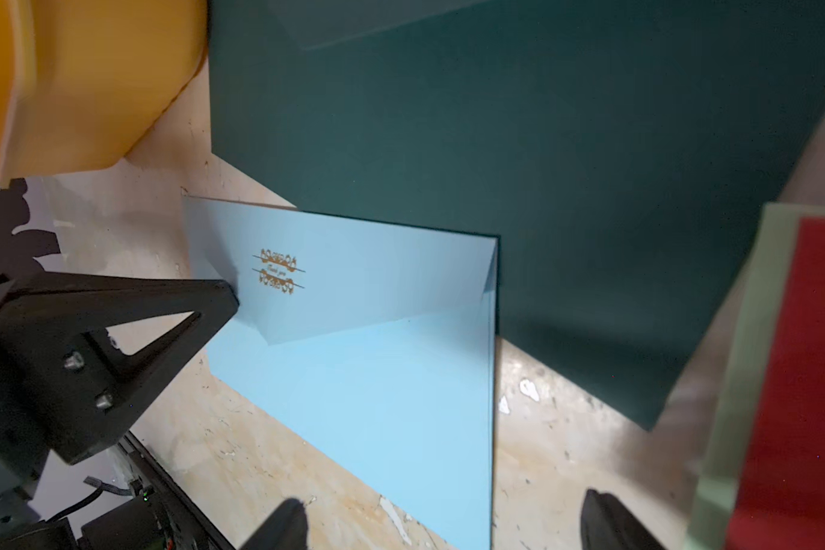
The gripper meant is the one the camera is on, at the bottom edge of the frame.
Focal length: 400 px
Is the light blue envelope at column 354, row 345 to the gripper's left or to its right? Left
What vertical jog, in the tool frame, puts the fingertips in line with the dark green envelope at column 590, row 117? Up: 3.1 inches
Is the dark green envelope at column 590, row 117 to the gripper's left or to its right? Right
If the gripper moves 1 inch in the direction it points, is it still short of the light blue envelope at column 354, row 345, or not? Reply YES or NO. YES
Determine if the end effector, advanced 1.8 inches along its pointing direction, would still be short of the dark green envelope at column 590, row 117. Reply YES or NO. NO
